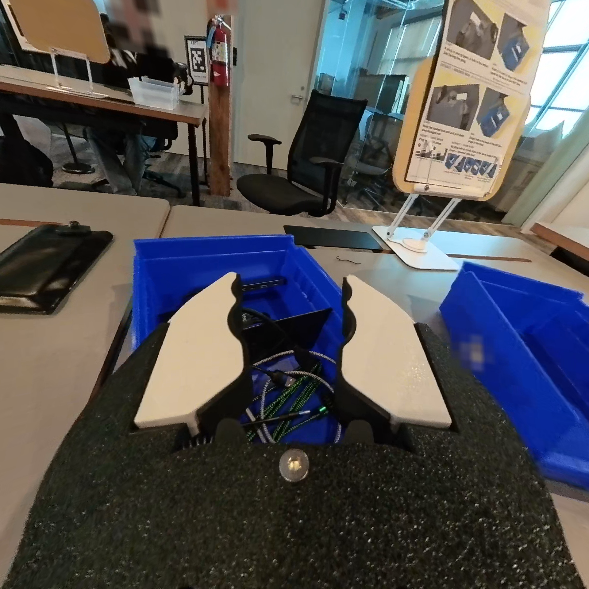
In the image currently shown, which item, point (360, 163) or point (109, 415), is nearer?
point (109, 415)

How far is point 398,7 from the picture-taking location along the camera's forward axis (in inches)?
118.96

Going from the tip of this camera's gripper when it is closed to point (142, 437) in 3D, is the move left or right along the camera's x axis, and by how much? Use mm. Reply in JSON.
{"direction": "left", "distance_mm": 34}

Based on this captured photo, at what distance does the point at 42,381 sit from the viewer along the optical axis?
243 millimetres

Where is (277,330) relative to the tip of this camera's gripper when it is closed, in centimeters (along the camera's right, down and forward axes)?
(-1.9, 5.1, 13.6)

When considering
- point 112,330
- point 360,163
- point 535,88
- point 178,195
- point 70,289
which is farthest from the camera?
point 535,88

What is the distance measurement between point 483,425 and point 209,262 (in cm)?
34.6

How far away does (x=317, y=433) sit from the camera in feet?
0.862

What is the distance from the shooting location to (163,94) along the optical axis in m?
1.367

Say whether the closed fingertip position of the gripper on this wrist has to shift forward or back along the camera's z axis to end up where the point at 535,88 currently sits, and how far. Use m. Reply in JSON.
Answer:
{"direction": "forward", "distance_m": 3.333}

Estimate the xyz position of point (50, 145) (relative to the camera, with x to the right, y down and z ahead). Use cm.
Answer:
(-173.7, -106.2, 175.9)

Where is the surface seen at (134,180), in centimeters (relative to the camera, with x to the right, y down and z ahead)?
(-117.5, -83.8, 181.1)

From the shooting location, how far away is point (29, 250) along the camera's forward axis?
356 mm

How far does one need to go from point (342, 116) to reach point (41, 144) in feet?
6.856

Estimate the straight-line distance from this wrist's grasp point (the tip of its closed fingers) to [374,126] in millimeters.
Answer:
3630

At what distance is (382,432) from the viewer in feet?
0.213

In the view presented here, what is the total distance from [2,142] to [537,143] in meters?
5.439

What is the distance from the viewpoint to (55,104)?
1.284m

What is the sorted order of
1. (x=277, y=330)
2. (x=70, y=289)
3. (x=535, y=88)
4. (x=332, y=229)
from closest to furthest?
(x=277, y=330), (x=70, y=289), (x=332, y=229), (x=535, y=88)

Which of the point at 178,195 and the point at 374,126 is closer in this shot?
the point at 178,195

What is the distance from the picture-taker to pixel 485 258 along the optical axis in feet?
2.388

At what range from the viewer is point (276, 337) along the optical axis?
289 millimetres

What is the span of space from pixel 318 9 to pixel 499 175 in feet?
11.838

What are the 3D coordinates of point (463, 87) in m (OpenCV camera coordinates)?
(0.334, -0.410, 0.490)

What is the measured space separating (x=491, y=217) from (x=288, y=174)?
3599 mm

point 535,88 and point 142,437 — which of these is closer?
point 142,437

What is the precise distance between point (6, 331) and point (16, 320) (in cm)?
1.7
